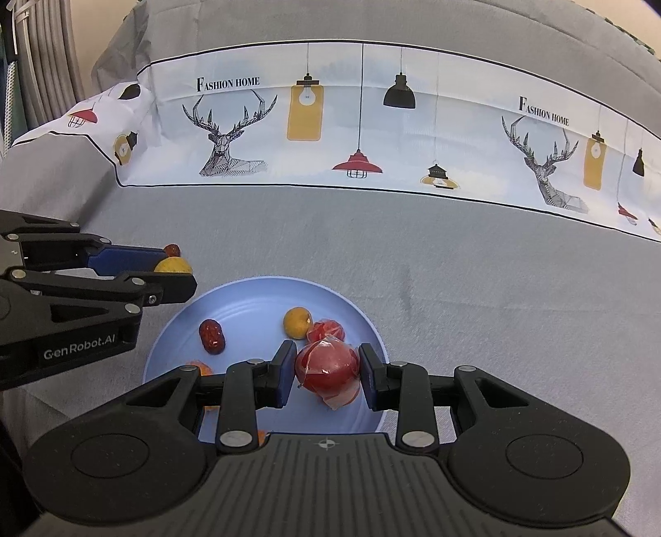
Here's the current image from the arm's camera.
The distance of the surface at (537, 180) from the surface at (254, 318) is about 56.0 centimetres.
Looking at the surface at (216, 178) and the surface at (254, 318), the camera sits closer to the surface at (254, 318).
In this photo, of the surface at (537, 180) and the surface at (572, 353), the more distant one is the surface at (537, 180).
